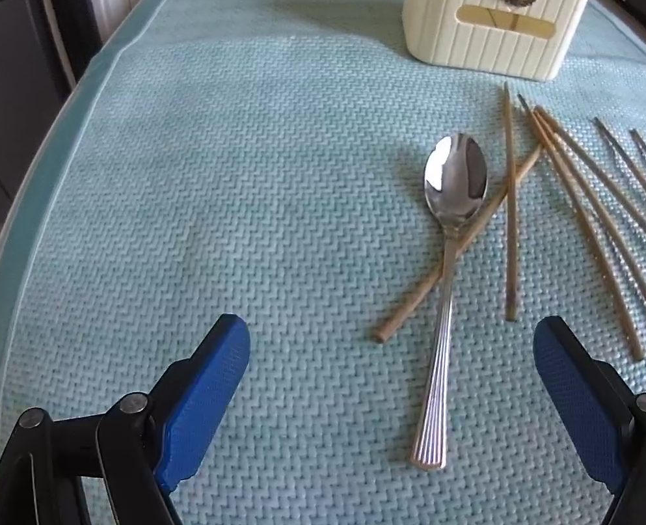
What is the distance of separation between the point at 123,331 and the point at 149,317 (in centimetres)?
1.7

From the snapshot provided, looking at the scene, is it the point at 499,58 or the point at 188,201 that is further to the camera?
the point at 499,58

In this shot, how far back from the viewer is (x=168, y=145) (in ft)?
0.89

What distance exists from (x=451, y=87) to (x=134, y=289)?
0.29 m

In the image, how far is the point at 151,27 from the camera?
37.7cm

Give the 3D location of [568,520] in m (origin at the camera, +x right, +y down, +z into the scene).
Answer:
(0.109, 0.131, 0.137)

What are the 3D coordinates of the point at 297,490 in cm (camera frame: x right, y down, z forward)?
(-1.5, 10.2, 15.9)

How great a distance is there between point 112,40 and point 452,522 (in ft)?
1.71

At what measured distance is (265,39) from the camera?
13.23 inches

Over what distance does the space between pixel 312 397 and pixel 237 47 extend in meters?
0.31

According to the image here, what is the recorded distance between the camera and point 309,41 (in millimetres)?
337

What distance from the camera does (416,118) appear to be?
28.7cm

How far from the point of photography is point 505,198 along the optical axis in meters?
0.25

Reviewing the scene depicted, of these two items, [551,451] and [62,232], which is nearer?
[551,451]

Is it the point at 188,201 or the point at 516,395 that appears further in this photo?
the point at 188,201

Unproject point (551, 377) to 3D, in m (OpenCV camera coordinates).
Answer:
(0.060, 0.034, 0.094)

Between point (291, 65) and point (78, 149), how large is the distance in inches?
7.81

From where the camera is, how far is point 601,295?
201 millimetres

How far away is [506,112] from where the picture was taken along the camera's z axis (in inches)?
10.99

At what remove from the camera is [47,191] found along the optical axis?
0.823ft

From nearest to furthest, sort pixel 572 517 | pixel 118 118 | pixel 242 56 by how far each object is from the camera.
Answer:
pixel 572 517 < pixel 118 118 < pixel 242 56

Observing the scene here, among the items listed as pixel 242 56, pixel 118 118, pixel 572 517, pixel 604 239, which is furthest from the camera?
pixel 242 56

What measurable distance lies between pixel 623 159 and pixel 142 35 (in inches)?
19.91
